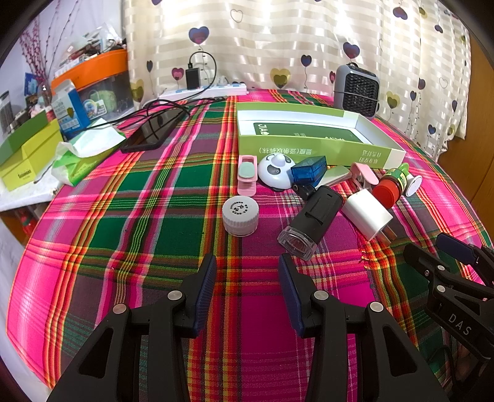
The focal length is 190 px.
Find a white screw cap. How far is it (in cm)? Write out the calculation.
Pixel: (240, 215)
Endpoints: (240, 195), (240, 237)
Size in the image = 237 − 195 = 42 px
True size ≈ 3.1 cm
Distance from the camera = focal length × true size / size in the image = 190 × 3.1 / 42 = 14.0 cm
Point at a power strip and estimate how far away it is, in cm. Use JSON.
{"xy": [208, 93], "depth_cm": 45.0}
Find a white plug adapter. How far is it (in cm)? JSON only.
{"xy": [367, 213], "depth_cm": 13.3}
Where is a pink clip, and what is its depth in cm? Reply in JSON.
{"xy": [247, 175], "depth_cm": 16.0}
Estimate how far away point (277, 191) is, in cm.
17.7
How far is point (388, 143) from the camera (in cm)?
22.7
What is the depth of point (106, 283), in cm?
10.8
